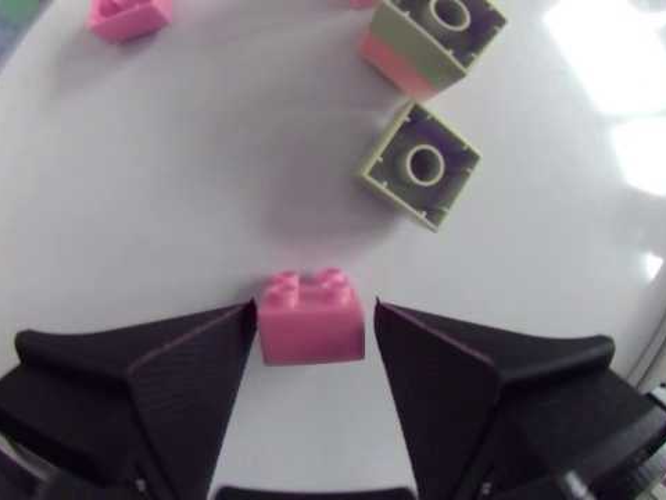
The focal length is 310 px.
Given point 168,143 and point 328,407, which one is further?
point 328,407

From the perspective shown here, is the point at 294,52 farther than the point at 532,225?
No

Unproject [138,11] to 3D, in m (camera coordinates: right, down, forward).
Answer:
(-0.070, -0.086, 0.073)

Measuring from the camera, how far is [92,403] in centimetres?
3.3

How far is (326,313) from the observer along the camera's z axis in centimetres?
9.1

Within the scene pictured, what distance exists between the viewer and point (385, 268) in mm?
122

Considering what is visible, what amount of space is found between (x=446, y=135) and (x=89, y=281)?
157 mm

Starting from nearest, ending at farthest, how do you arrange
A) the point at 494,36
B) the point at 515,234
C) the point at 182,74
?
the point at 494,36, the point at 182,74, the point at 515,234

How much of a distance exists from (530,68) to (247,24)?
132 mm

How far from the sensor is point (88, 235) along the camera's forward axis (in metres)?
0.107

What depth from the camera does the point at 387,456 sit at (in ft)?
0.477

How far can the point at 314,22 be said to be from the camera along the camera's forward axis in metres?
0.100

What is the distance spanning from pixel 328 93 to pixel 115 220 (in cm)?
10.0

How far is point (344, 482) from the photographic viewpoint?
14.8 centimetres

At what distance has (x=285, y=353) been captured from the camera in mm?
92

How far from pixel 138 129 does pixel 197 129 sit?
1.06 inches

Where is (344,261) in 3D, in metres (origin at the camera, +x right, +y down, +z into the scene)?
(0.005, 0.005, 0.120)

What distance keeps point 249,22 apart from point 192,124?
0.047 meters

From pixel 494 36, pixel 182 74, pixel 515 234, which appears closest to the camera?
pixel 494 36

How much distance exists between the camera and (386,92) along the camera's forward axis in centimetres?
10.9

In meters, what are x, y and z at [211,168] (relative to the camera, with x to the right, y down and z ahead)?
(-0.045, -0.030, 0.108)

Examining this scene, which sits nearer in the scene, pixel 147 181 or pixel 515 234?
pixel 147 181

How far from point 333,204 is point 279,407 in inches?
3.72
